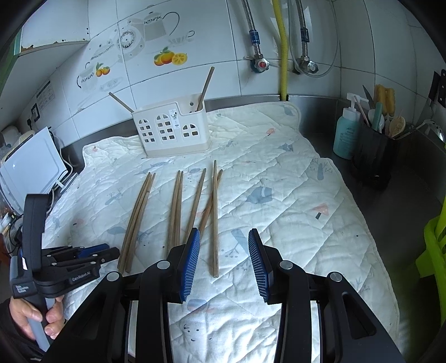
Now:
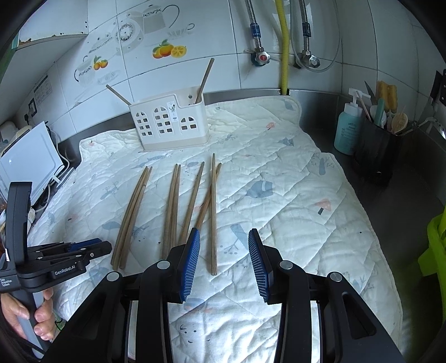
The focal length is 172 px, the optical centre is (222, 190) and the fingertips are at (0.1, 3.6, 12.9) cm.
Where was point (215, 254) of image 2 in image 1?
[217, 258]
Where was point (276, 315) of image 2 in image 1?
[274, 315]
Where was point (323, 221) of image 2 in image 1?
[321, 226]
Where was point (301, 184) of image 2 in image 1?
[300, 190]
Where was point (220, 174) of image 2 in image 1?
[221, 180]
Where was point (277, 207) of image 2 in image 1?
[276, 212]
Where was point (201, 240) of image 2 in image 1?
[203, 244]
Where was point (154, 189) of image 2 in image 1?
[158, 195]
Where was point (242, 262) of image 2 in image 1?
[242, 265]
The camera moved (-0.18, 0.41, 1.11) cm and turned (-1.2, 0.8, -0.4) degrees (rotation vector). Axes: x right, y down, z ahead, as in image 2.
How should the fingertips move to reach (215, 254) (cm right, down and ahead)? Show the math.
Match in image 1: (217, 258)
Lens distortion: small
Corrected for the turn = (217, 258) rotated by (1.2, -0.8, 0.4) degrees = (214, 254)
Parallax in x = 214 - 215 = -1 px, too small to triangulate
Estimated depth ≈ 18.7 cm
Right of the camera ≈ -0.8 cm
Down from the camera ≈ 7.4 cm
Offset = (right, down, depth) - fingertips = (-0.8, 7.4, 18.7) - (0.1, 3.6, 12.9) = (-0.9, 3.8, 5.8) cm
Would closing now pinch that exact spot? no
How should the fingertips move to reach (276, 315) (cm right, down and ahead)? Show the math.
Match in image 1: (274, 315)
Lens distortion: too large to triangulate
Estimated depth ≈ 12.7 cm
Right of the camera ≈ 5.2 cm
Down from the camera ≈ 12.1 cm
Offset = (right, down, depth) - fingertips = (5.2, 12.1, 12.7) - (0.1, 3.6, 12.9) = (5.1, 8.5, -0.2) cm
Would closing now pinch that exact spot? no
